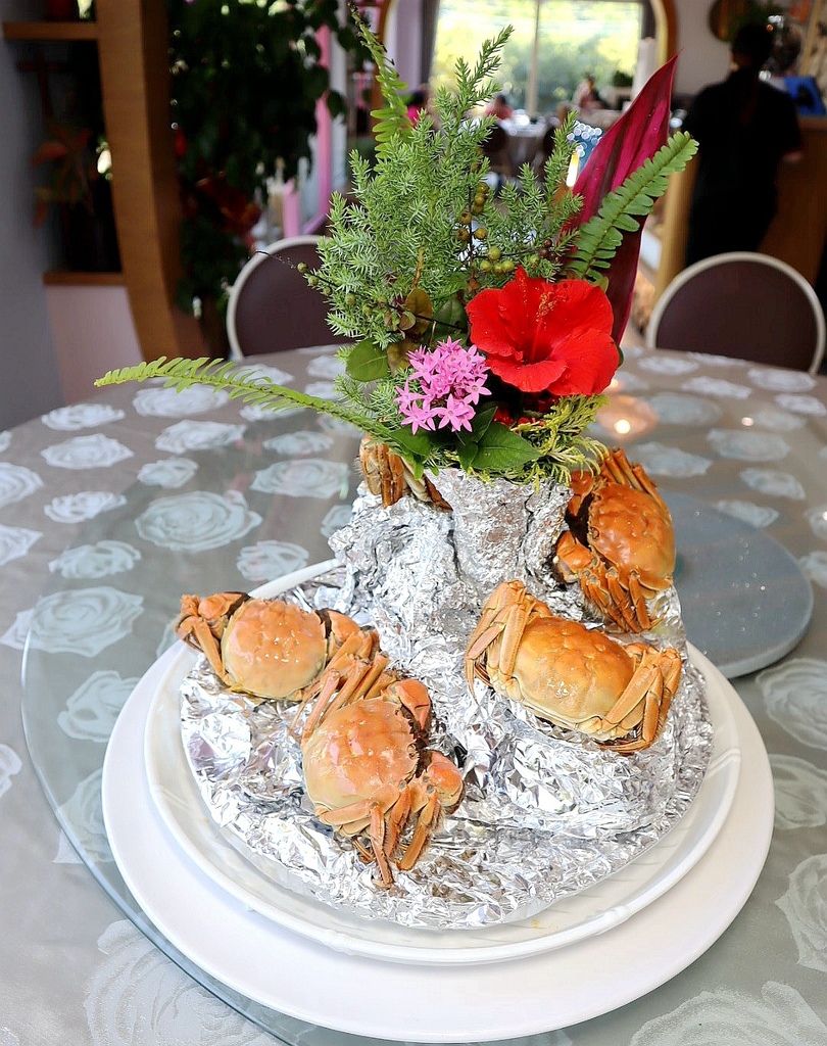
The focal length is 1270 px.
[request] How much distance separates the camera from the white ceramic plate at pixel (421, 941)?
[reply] 72.3 centimeters.
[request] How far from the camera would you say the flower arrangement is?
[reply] 75.6 centimeters.
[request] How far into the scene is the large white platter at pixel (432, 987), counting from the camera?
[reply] 70.8 centimeters.
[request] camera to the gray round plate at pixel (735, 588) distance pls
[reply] 108.8 centimeters.
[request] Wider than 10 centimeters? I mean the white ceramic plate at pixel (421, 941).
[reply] Yep.
